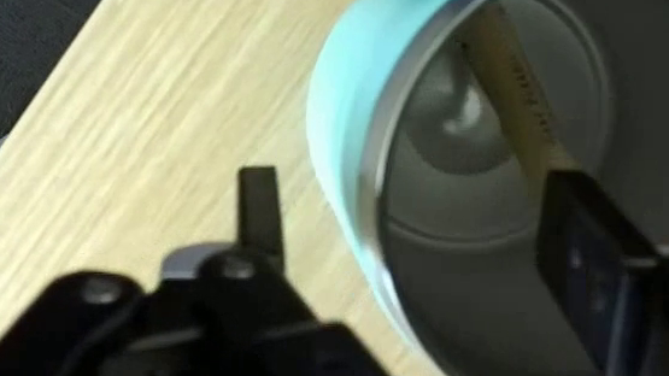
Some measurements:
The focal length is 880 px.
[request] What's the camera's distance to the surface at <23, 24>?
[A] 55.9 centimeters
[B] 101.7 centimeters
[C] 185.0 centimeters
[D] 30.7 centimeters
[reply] B
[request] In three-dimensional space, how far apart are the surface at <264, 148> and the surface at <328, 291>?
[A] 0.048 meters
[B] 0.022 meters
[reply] A
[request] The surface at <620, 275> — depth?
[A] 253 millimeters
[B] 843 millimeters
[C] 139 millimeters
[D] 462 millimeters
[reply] C
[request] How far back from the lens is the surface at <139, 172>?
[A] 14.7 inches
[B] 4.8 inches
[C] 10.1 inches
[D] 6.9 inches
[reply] C
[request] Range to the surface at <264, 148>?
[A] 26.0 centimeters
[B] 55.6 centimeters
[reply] A
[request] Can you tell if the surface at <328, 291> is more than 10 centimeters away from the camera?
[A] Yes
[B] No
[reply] A
